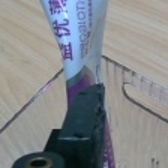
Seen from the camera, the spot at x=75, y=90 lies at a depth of 0.15 meters.
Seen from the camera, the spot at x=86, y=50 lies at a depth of 0.15 meters.
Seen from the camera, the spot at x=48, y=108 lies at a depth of 0.18 meters.
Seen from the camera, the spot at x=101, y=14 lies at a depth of 0.15 meters.
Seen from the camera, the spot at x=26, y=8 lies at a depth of 0.43 meters.
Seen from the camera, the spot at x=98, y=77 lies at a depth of 0.18 meters.
